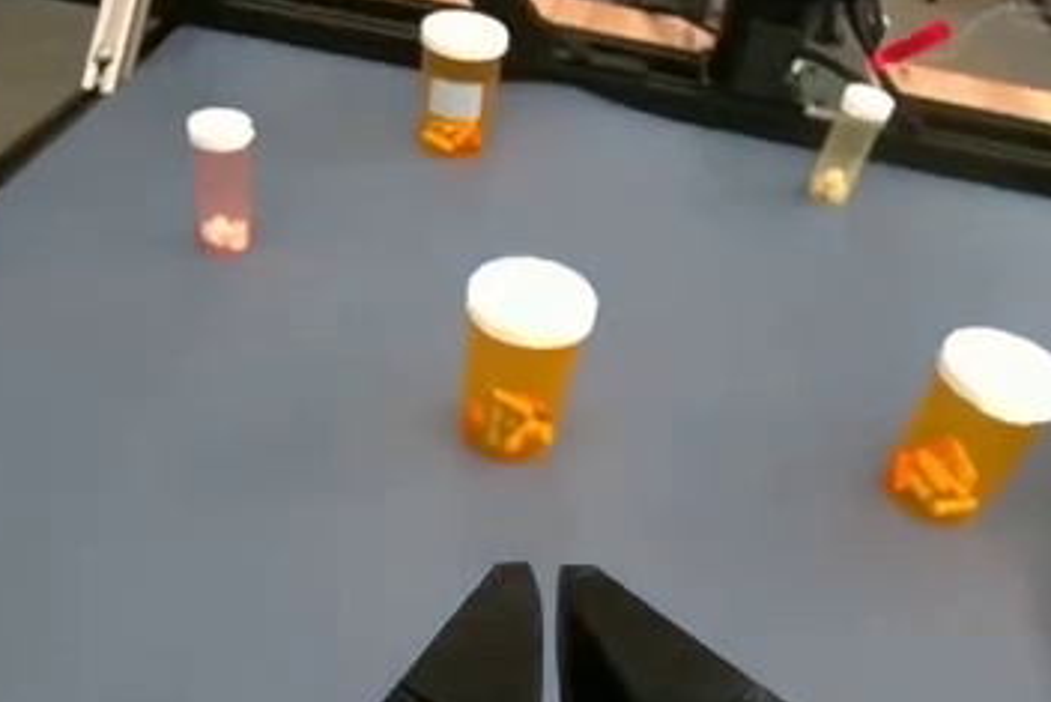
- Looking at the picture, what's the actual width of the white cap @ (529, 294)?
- 45mm.
